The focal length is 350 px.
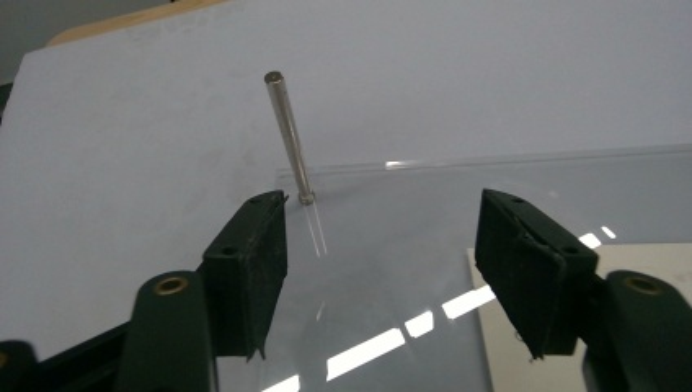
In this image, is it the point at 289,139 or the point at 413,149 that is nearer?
the point at 289,139

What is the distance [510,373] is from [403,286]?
0.046 metres

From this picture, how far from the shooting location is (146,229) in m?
0.162

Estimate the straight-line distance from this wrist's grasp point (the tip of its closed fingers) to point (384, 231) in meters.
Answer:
0.044

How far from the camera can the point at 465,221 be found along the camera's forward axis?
0.155 metres

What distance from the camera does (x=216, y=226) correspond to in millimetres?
161

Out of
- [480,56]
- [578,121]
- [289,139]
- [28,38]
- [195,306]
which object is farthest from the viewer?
[28,38]

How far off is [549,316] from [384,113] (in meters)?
0.144

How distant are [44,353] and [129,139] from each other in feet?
0.361

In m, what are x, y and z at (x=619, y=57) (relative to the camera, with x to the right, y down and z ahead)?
(0.164, -0.082, 0.209)

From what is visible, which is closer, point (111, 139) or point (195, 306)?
point (195, 306)

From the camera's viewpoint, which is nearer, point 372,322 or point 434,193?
point 372,322

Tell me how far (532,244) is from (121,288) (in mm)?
154

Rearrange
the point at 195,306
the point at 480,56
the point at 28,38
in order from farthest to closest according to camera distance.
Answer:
the point at 28,38
the point at 480,56
the point at 195,306

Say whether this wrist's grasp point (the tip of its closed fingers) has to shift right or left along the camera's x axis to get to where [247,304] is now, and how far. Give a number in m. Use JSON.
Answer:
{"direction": "left", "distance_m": 0.030}

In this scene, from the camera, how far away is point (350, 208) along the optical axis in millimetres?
162

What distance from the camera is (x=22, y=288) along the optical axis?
149 millimetres

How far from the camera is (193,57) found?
0.765ft

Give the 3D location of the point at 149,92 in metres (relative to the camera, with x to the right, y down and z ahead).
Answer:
(-0.121, -0.064, 0.217)

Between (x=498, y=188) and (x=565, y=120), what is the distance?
0.201 ft

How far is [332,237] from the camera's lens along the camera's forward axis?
0.154 meters

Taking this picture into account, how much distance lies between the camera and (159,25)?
25.8cm

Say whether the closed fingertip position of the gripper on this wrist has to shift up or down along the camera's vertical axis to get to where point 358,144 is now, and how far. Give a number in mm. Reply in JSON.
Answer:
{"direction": "up", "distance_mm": 33}

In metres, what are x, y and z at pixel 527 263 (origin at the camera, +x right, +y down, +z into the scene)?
(0.040, 0.015, 0.076)

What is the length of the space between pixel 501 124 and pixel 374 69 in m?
0.082

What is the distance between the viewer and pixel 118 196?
17.3 cm

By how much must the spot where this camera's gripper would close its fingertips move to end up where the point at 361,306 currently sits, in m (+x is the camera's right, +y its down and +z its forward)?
(-0.004, 0.036, 0.024)
